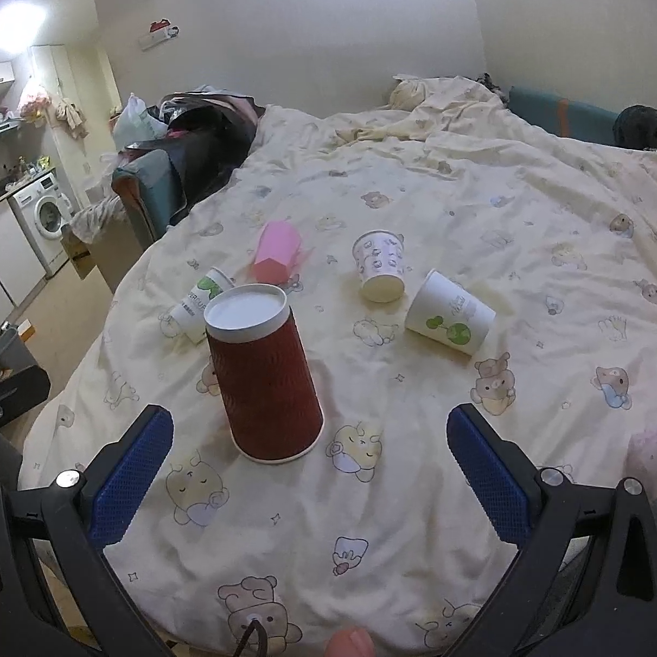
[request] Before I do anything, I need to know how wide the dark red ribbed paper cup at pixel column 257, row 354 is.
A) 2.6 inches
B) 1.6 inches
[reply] A
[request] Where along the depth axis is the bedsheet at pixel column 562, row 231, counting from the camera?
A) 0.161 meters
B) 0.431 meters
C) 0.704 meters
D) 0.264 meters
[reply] B
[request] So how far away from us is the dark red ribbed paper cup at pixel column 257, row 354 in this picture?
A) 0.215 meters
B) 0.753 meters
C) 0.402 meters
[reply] A
